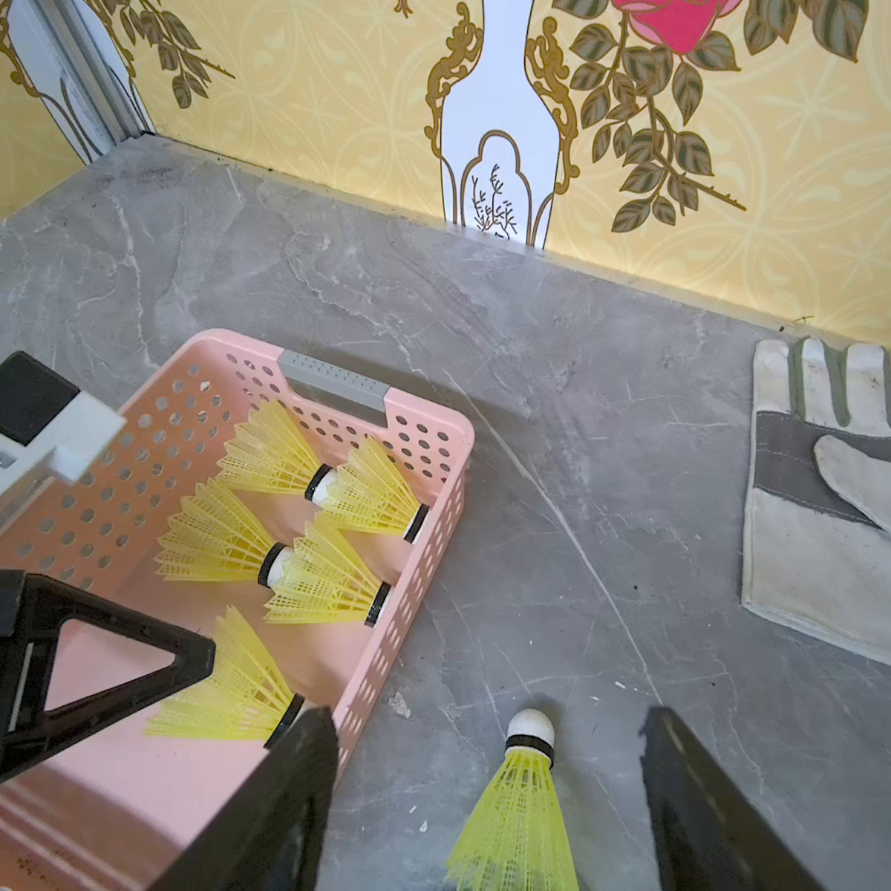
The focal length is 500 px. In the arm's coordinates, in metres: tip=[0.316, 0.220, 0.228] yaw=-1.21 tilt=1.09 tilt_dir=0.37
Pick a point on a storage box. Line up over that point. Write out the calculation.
Storage box: at (428, 433)
Going straight down, the gripper lands at: (480, 800)
Error right in the image ≈ -0.035 m
Error up in the image ≈ 0.176 m
Image right, in the arm's axes = (cos(yaw), sin(yaw)) = (cos(-1.21), sin(-1.21)) = (0.353, -0.936)
Image up, in the arm's axes = (-sin(yaw), cos(yaw)) = (0.936, 0.353)
Move = error right × image right + error up × image up = -0.035 × (0.353, -0.936) + 0.176 × (0.936, 0.353) = (0.152, 0.095) m
New position = tip + move = (0.316, 0.220) + (0.152, 0.095) = (0.468, 0.315) m
Length of the move = √(0.152² + 0.095²) = 0.179 m
Lined up already (within 0.02 m)? 0.179 ≥ 0.02, so no
